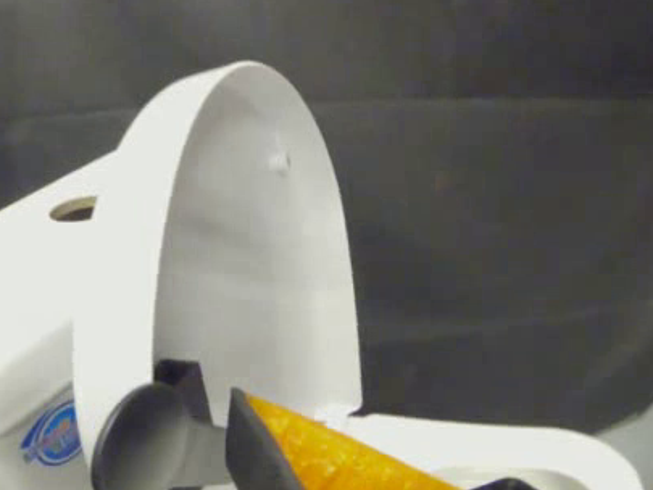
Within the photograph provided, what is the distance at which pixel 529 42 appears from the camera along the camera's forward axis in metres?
0.624

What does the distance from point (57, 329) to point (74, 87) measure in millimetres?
472

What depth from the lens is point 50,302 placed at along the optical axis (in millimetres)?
204

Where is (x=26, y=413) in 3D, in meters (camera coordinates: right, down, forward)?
(-0.112, 0.081, 0.177)

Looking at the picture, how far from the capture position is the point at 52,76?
529mm

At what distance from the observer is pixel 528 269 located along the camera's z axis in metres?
0.781

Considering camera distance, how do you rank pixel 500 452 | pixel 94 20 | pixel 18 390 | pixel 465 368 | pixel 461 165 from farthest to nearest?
pixel 465 368 > pixel 461 165 > pixel 94 20 > pixel 500 452 > pixel 18 390

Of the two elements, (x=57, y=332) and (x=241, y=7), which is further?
(x=241, y=7)

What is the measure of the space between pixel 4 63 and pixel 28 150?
13.2 cm

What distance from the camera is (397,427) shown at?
19.55 inches

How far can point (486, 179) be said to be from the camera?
2.308 feet

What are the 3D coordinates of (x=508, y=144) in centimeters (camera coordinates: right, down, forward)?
(26.1, -14.4, 68.7)

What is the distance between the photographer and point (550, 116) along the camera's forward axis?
681 mm

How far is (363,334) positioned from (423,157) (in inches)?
12.04

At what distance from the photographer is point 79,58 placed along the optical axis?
52.8 cm

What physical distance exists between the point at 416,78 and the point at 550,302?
463 millimetres

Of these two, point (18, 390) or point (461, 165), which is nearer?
point (18, 390)
